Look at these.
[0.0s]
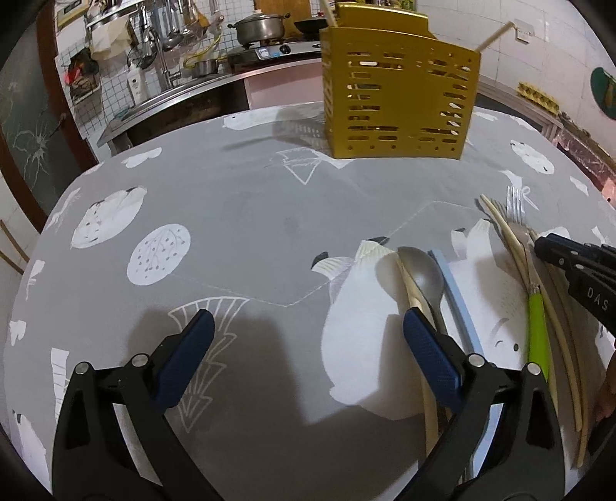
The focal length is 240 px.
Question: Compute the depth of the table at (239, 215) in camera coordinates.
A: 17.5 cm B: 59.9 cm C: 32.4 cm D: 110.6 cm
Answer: A

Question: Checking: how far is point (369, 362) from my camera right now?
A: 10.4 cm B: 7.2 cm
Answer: A

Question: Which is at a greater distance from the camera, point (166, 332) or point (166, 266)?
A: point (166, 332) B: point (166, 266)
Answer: B

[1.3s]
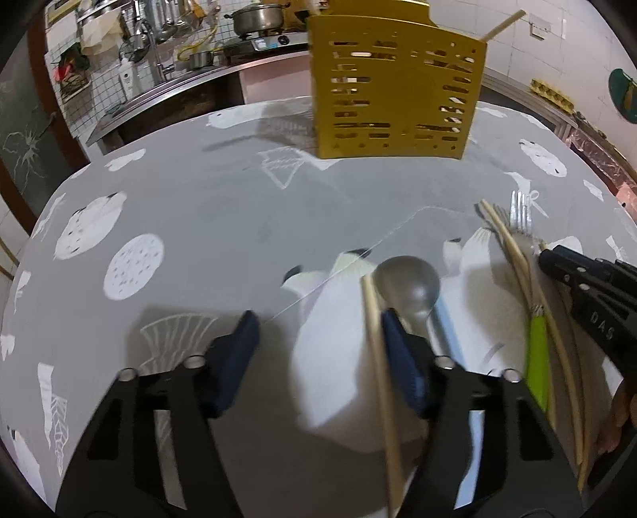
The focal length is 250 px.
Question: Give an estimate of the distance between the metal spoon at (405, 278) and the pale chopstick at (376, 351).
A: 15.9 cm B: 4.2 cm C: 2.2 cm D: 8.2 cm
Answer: B

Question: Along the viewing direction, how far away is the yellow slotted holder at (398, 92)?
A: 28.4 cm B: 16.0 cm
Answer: B

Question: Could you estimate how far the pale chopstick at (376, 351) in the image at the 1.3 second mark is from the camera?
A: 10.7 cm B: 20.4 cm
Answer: A

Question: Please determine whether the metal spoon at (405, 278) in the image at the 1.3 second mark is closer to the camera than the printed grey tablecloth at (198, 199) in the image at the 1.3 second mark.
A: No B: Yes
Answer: B

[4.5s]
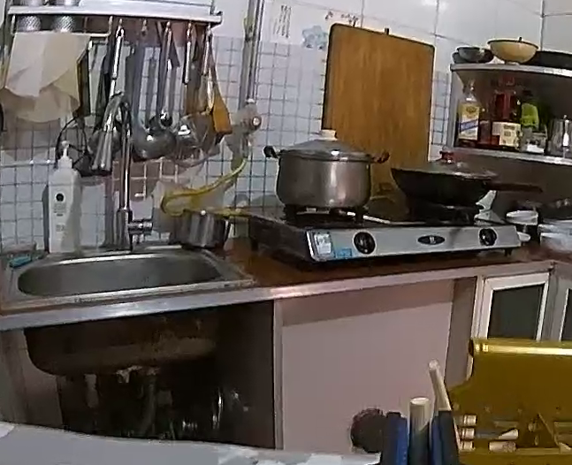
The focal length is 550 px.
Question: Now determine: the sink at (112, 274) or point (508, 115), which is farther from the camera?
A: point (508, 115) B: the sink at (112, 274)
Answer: A

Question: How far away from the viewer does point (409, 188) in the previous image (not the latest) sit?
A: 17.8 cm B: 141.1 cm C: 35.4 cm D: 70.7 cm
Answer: A

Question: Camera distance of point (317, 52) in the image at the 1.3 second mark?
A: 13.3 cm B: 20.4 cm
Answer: A

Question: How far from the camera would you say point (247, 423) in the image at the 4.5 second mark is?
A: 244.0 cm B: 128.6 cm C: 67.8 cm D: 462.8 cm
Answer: B

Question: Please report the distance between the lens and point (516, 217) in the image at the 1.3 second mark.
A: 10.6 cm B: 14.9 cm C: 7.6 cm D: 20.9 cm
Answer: B

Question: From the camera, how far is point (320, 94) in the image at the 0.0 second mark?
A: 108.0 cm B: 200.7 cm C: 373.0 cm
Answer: A

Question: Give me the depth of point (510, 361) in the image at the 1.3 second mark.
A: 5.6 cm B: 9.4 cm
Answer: B

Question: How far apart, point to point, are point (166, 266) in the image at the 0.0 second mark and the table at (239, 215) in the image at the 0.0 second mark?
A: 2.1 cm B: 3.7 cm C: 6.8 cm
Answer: C

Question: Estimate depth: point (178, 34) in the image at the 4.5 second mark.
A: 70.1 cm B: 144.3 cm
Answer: B

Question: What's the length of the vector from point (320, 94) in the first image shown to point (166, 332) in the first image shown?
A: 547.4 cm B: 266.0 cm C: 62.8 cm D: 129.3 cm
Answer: D

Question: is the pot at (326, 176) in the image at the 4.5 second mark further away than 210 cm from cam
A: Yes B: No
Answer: B

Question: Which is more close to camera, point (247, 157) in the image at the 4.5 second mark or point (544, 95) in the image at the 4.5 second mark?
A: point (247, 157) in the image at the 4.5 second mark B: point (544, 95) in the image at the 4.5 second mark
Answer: A

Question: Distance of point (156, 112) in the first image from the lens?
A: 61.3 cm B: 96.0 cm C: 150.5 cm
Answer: A

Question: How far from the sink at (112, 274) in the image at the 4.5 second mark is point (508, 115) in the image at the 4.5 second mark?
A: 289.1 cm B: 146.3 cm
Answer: B

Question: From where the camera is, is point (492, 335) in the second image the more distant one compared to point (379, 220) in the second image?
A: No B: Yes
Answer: A

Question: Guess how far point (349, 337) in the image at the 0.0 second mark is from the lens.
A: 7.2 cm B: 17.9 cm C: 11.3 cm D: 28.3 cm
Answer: C

